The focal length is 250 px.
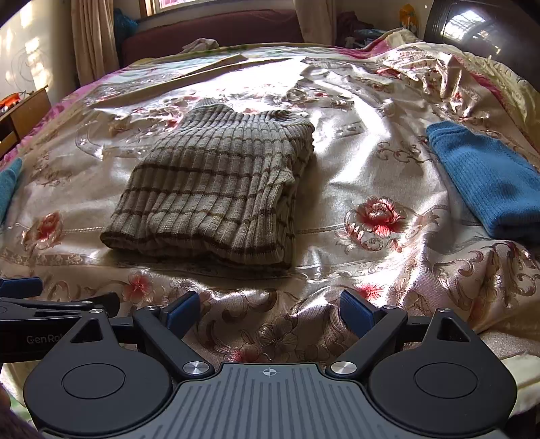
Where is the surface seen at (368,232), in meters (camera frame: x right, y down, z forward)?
(0.091, 0.000, 0.224)

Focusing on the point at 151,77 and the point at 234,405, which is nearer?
the point at 234,405

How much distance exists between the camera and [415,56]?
61.3 centimetres

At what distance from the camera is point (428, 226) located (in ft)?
0.633

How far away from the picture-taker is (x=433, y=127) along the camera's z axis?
0.349 meters

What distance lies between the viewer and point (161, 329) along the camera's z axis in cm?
7.0

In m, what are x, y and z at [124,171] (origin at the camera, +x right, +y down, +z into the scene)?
(-0.213, -0.089, 0.312)

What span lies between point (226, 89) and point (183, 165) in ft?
1.265

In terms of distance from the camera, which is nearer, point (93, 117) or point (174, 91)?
point (93, 117)

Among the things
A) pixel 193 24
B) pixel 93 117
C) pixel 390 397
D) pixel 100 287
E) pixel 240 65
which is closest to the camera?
pixel 390 397

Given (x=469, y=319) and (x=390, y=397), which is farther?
(x=469, y=319)

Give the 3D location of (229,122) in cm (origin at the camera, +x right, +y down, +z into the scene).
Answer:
(-5.8, -15.1, 31.7)

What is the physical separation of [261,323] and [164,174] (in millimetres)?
170

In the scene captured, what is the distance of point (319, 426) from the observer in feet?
0.122

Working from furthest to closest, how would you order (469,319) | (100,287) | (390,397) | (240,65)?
(240,65), (100,287), (469,319), (390,397)

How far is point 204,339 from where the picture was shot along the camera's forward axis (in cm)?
15.3

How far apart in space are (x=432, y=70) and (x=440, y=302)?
78.1 cm

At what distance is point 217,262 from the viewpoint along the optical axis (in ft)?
0.666

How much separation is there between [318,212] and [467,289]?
0.523 ft

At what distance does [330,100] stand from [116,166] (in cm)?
40.2

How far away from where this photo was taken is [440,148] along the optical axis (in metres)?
0.323

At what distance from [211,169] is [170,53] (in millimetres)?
2208

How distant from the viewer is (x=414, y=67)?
0.598 meters
